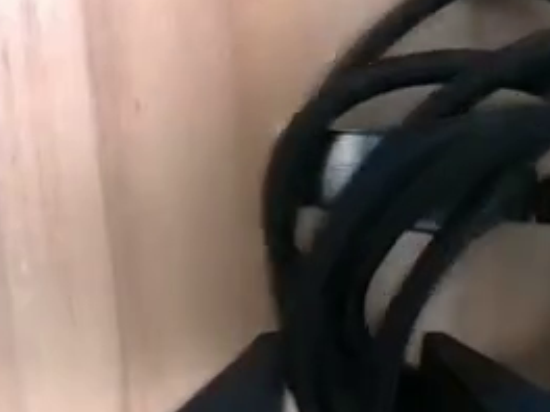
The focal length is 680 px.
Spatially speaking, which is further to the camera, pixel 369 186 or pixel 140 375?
pixel 140 375

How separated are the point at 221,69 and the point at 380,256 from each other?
1.44 inches

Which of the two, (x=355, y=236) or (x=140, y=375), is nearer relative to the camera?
(x=355, y=236)

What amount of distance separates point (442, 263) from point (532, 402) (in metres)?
0.021

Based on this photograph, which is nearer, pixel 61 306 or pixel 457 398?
pixel 457 398

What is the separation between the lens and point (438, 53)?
0.298 ft

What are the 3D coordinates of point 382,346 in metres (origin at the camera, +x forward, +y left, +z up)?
(0.091, -0.015, -0.019)

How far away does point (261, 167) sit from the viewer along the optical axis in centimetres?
10.6

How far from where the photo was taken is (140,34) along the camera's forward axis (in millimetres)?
100

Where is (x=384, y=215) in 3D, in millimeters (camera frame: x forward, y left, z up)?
(89, -14, -1)

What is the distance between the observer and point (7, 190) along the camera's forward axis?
10.3 centimetres

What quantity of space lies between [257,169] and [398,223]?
27 mm

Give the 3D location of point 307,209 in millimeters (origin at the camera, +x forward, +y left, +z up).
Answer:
(96, -5, -1)

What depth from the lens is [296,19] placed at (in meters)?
0.102

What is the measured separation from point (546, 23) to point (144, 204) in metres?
0.065

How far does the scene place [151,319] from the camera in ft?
0.358

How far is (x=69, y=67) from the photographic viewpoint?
100 millimetres

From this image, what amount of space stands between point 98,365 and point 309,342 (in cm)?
3.9

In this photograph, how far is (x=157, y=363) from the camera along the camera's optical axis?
111mm

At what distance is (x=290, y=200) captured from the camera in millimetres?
94

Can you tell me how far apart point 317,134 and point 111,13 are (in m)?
0.035
